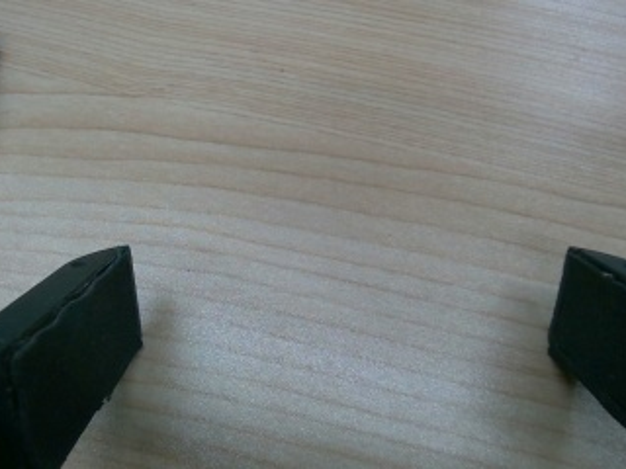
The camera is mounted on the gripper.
- Check which of the spot at [460, 280] and the spot at [155, 122] is farther from the camera.
= spot at [155, 122]
- the spot at [302, 133] vs the spot at [253, 380], which is further away
= spot at [302, 133]
- Compute the depth of the spot at [241, 104] in camera coordinates. Answer in metres. Round it. Digits only.
= 0.13
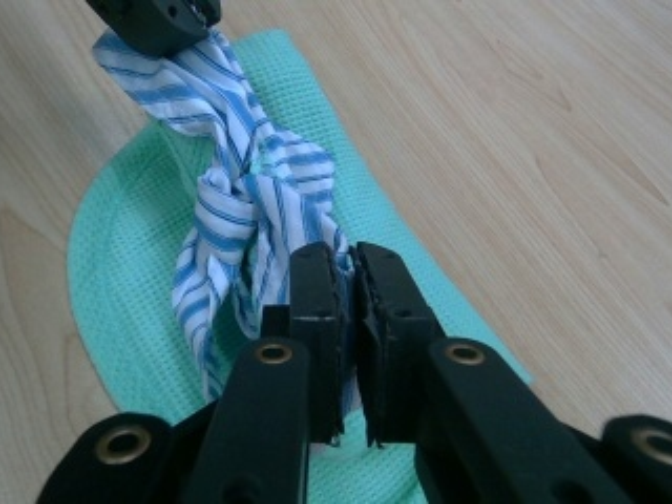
- Check which of the spot at [211, 158] and the spot at [593, 292] is farther from the camera.
= spot at [593, 292]
- the spot at [234, 169] vs the spot at [670, 404], which is further away
= spot at [670, 404]
- Compute the depth of the spot at [561, 204] in camera coordinates. Answer in metres. Round it. Digits only.
= 0.23
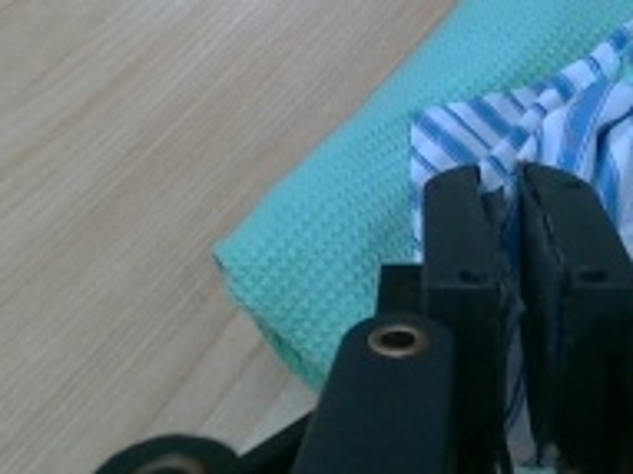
- Check which of the spot at [160, 233] and the spot at [545, 399] is farther from the camera.
= spot at [160, 233]
- the spot at [220, 157] vs the spot at [568, 353], which is further away
= spot at [220, 157]
- Compute the depth of the spot at [362, 157] in camera coordinates. Answer in metres. Round it. Digits only.
= 0.16
